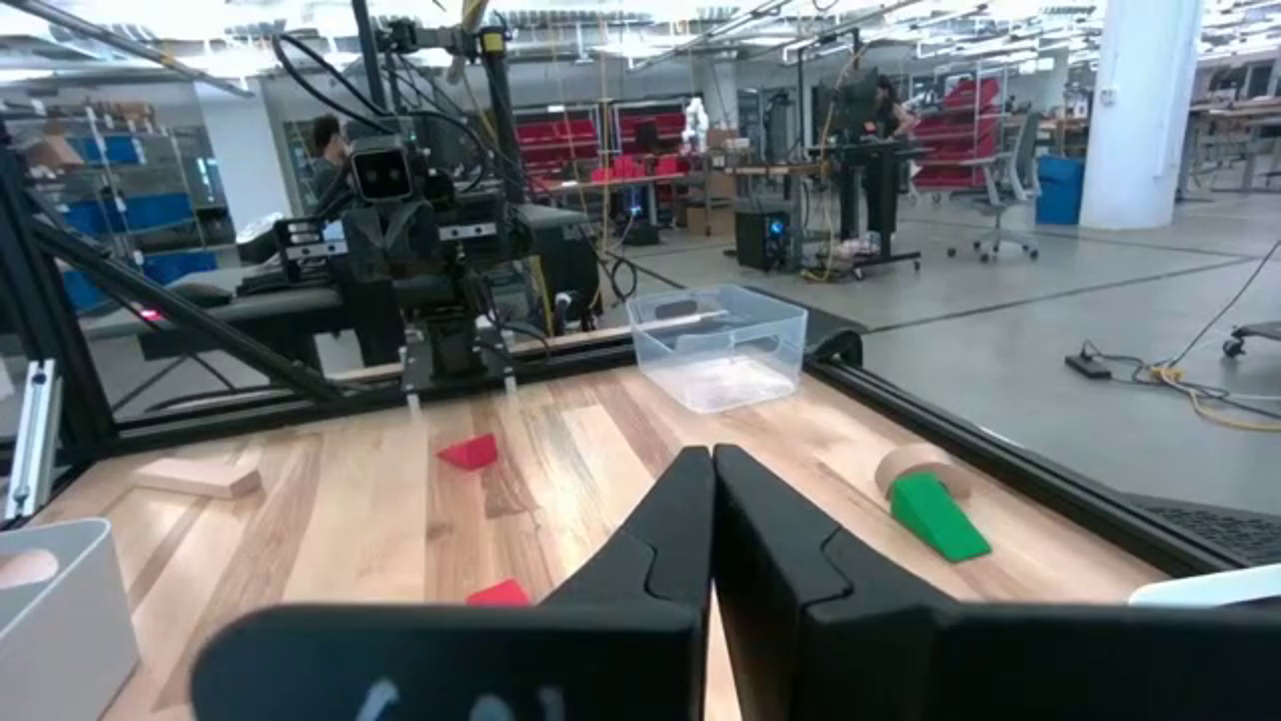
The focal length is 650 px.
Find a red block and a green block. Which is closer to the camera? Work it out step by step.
Red block: at (469, 453), depth ≈ 58.6 cm
Green block: at (927, 511), depth ≈ 41.2 cm
Comparison: 41.2 < 58.6
Closer: green block
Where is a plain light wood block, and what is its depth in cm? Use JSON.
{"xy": [171, 473], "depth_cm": 57.9}
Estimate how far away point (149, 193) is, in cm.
399.2
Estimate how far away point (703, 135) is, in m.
4.797
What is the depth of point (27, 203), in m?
0.569
